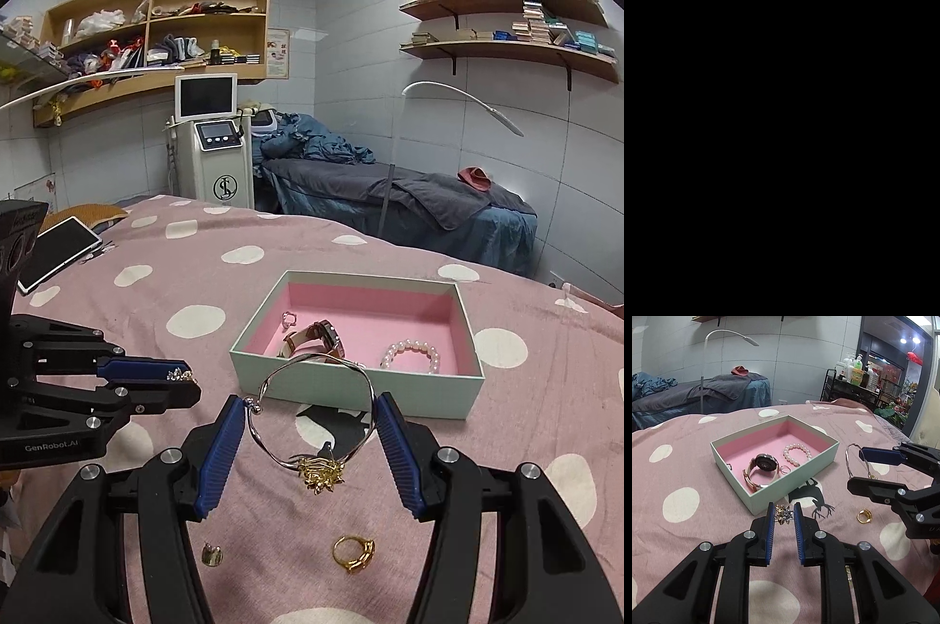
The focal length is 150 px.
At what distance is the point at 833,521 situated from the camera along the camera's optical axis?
19.2 centimetres

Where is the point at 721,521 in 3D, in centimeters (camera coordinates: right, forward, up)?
(-8.5, 17.3, -6.9)

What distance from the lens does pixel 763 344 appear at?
39.06 inches

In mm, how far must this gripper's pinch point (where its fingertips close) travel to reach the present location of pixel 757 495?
52

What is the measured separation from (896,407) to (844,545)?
9.536 feet

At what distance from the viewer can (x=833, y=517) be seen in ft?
0.649

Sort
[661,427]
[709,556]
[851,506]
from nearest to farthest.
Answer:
[709,556] → [851,506] → [661,427]

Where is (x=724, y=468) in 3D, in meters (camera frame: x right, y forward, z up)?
(-0.092, 0.206, 0.002)

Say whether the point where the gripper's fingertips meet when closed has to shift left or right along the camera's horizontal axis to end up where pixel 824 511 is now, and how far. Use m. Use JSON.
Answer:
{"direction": "right", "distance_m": 0.060}

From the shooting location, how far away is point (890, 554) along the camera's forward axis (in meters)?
0.140

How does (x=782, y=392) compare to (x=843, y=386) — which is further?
(x=782, y=392)

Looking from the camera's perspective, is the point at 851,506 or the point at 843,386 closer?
the point at 851,506

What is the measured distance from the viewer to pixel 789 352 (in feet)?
3.394

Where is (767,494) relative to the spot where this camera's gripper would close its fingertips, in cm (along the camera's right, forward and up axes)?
(-2.2, 5.5, 0.2)

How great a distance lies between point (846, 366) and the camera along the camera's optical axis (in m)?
0.775

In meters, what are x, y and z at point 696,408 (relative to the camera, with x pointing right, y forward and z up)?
(-0.574, 0.745, 0.396)

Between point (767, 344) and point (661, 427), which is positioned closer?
point (661, 427)

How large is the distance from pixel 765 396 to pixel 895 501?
1123mm

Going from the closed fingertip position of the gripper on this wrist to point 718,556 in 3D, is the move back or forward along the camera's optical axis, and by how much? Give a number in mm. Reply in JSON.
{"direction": "back", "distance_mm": 68}

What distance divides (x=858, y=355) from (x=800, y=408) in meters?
0.948

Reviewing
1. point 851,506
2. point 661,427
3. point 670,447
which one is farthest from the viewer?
point 661,427

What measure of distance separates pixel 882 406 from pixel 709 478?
16.502ft

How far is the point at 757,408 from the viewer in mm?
490

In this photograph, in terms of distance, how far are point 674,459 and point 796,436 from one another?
0.958 feet

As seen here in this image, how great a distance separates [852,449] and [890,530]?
21.3 centimetres

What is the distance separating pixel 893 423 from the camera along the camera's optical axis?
186.9 centimetres

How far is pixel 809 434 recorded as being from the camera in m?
0.316
